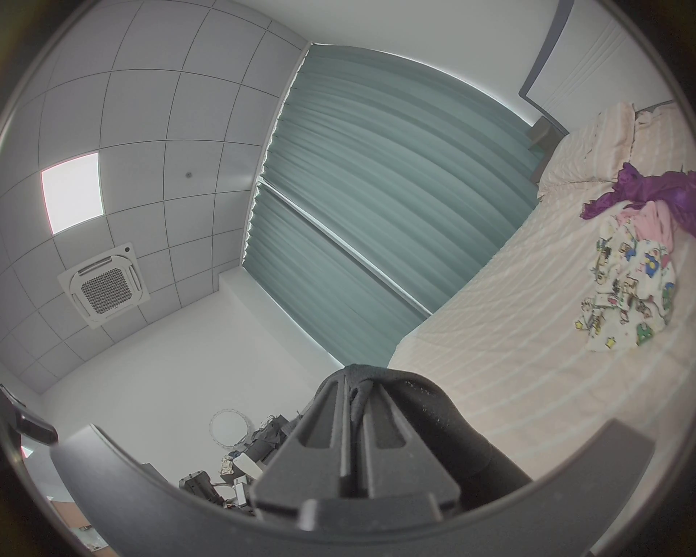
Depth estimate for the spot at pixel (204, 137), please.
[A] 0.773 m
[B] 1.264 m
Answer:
B
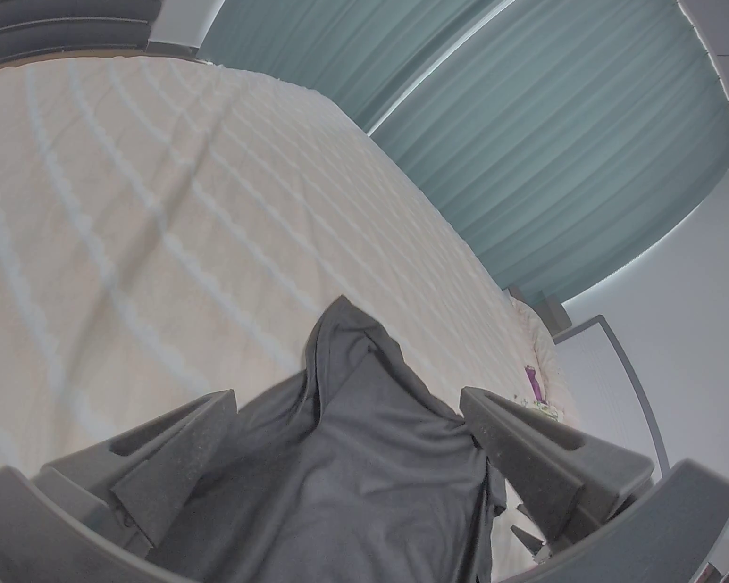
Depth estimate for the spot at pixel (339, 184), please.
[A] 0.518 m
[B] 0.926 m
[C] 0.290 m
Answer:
A
